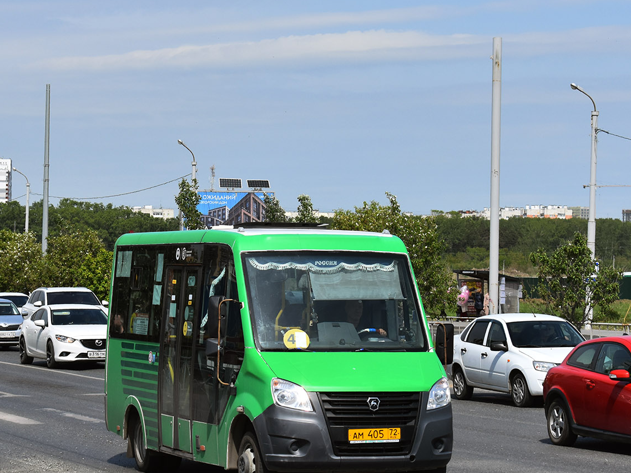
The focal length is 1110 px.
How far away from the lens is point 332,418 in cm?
877

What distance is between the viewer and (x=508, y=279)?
4197cm

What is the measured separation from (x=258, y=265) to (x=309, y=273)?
17.7 inches

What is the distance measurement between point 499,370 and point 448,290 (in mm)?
28032

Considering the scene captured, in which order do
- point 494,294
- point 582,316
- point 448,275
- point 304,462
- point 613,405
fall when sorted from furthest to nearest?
point 448,275
point 582,316
point 494,294
point 613,405
point 304,462

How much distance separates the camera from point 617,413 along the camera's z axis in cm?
1300

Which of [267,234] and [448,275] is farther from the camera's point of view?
[448,275]

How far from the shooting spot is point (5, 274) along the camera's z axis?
55145 millimetres

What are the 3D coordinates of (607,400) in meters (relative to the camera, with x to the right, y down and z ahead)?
(3.45, 1.93, 13.18)

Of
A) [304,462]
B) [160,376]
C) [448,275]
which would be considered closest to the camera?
[304,462]

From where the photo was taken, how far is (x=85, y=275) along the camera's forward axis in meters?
49.3

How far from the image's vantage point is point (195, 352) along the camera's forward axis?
1000 centimetres

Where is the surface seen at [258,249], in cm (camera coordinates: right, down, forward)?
(-50, 11, 973)

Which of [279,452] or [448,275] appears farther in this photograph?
[448,275]

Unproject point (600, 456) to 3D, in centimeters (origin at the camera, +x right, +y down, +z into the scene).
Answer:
(333, 257, 1306)

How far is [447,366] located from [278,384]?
56.5 ft

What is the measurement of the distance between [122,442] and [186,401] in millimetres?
3971

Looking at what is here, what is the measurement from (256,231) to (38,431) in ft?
21.8

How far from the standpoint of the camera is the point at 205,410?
982 centimetres

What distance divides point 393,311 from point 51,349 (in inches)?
769

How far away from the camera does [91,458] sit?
12.4m

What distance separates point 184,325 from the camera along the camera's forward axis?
10282 mm
